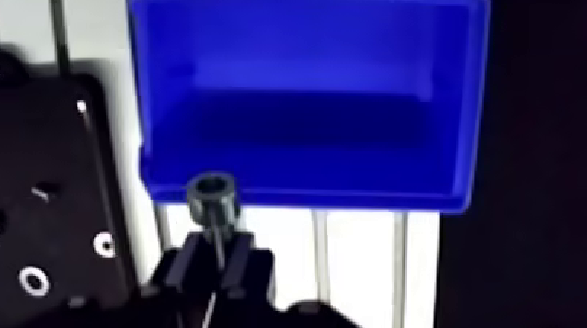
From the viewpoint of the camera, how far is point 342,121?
318 mm

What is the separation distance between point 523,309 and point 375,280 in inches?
50.70

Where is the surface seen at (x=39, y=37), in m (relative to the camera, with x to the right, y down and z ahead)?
(-0.155, -0.079, 0.310)

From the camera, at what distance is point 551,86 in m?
1.23

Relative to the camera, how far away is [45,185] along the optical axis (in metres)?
0.34

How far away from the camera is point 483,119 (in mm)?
1258

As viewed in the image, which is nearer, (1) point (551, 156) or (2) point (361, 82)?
(2) point (361, 82)

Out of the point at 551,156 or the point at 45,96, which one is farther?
the point at 551,156

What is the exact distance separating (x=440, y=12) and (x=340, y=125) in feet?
0.28

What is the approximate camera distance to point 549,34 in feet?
3.89

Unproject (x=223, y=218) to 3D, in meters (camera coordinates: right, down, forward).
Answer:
(-0.020, 0.015, 0.156)

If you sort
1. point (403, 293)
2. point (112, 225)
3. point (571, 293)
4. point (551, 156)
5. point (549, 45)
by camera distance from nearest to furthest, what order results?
point (112, 225)
point (403, 293)
point (549, 45)
point (551, 156)
point (571, 293)

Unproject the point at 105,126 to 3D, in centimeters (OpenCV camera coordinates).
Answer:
(-11.3, -2.3, 32.1)

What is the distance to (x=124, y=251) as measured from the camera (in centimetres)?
34.6

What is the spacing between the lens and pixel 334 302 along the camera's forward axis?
1.182 feet

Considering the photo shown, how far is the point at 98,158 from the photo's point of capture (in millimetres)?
316

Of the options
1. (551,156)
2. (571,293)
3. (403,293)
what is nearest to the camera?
(403,293)

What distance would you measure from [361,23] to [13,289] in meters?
0.30

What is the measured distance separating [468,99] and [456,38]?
0.03 metres

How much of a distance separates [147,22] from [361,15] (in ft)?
0.38

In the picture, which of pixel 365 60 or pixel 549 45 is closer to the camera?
pixel 365 60

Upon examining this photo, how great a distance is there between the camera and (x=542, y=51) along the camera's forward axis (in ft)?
3.94

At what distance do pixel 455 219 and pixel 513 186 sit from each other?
17.1 centimetres
